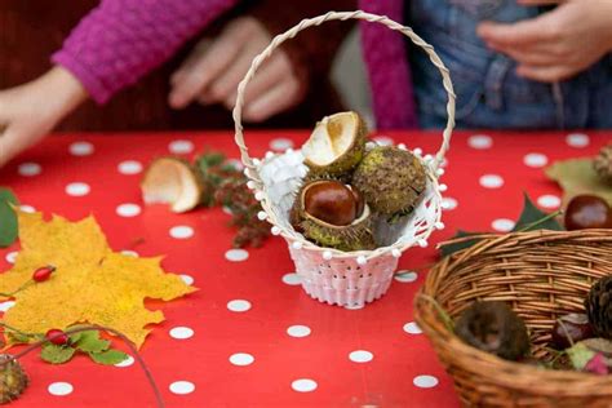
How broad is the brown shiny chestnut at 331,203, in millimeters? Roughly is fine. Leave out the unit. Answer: 39
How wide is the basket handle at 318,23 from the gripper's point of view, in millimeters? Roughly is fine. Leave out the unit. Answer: 140
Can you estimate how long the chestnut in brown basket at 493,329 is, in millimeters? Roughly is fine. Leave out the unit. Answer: 46
